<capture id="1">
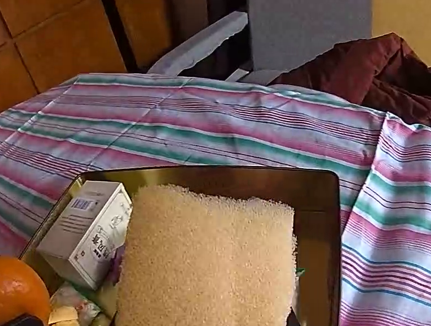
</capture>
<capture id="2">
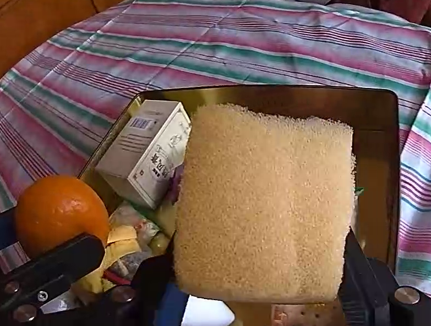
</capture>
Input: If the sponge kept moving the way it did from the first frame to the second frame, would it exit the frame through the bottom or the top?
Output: The top.
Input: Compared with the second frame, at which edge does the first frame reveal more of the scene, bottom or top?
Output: Top.
